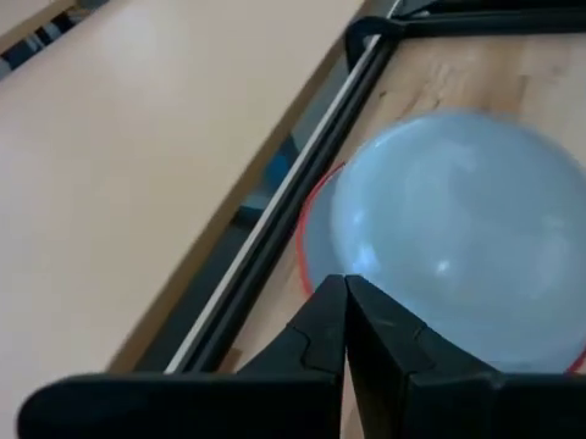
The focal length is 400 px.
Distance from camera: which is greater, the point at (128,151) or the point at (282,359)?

point at (128,151)

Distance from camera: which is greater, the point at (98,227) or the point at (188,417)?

point at (98,227)

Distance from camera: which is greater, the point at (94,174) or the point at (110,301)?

point at (94,174)

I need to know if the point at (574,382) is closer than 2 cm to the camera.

no

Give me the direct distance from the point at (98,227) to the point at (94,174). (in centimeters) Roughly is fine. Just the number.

10

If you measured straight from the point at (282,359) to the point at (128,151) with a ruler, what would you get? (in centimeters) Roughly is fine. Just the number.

51

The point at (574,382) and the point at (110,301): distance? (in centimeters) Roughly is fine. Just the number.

38

